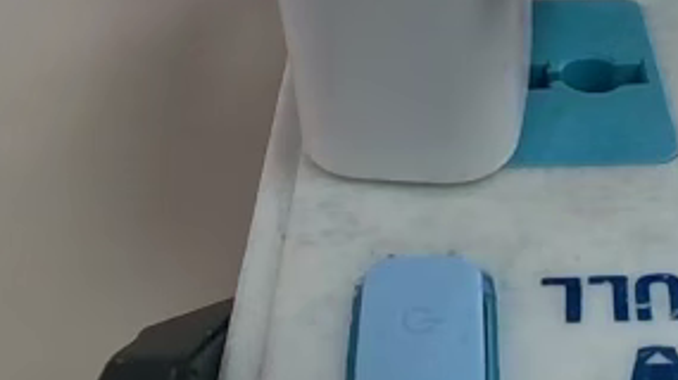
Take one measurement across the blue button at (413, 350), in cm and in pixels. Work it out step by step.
Actual size ≈ 1.1 cm
Edges: (355, 350), (486, 350)
Size in the image = 486 - 355 = 131 px
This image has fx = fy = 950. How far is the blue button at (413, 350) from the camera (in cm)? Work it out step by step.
Depth = focal length * actual size / size in the image = 950 * 1.1 / 131 = 8.0 cm
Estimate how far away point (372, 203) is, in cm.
9.8
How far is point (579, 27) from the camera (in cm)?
11.8
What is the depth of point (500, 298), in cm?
8.8
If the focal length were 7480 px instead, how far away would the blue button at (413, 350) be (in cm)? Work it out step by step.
Depth = focal length * actual size / size in the image = 7480 * 1.1 / 131 = 62.8 cm
